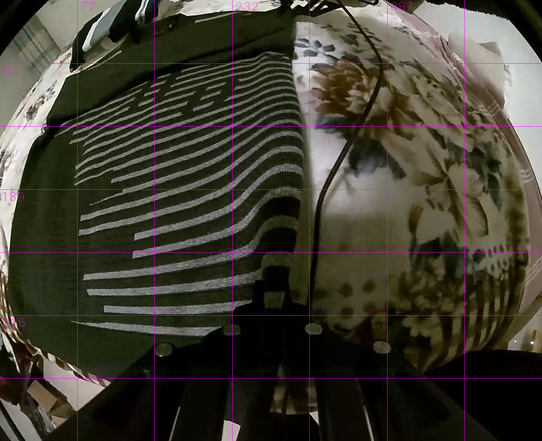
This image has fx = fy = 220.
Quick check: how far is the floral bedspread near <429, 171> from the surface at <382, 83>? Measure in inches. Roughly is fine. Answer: 6 in
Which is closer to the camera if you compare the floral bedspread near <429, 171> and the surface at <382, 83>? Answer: the floral bedspread near <429, 171>
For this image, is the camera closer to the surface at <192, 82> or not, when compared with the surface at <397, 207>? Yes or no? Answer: no
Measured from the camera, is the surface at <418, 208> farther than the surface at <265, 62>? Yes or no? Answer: no
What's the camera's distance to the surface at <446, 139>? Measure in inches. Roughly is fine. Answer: 8 in
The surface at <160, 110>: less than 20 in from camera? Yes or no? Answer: yes
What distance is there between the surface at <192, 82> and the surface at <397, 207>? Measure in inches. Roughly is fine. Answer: 11 in
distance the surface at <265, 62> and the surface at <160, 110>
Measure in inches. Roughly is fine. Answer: 6 in
